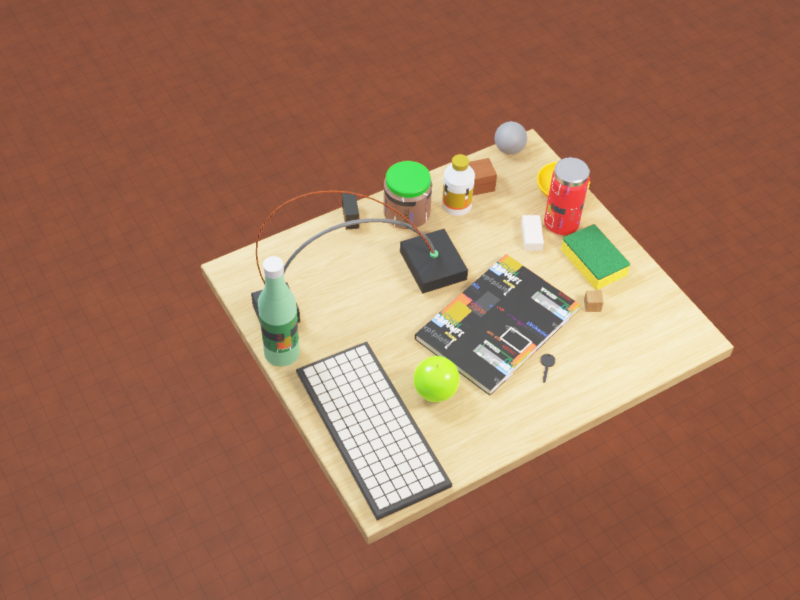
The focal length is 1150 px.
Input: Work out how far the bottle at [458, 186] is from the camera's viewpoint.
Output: 2.07 m
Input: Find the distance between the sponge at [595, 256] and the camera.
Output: 2.03 m
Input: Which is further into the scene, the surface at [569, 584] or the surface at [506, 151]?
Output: The surface at [569, 584]
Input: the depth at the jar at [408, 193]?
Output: 2.03 m
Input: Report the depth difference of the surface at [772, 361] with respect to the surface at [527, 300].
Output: 1.11 m
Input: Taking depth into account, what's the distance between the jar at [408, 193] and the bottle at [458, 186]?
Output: 0.10 m
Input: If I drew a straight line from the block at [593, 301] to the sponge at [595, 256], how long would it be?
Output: 0.10 m
